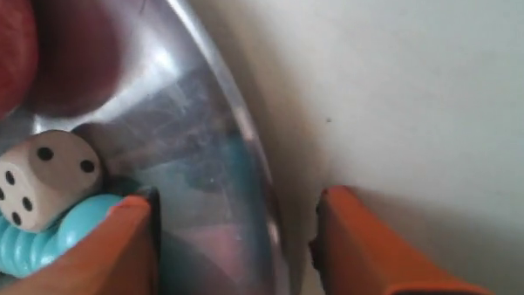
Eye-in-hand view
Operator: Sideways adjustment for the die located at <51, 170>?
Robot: 0.063 metres left.
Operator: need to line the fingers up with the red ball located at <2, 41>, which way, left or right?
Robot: Left.
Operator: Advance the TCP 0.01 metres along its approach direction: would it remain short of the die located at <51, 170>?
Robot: Yes.
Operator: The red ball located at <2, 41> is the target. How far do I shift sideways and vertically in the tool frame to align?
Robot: 0.075 metres left; 0.043 metres up.
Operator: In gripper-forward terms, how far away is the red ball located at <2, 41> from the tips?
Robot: 0.035 metres.
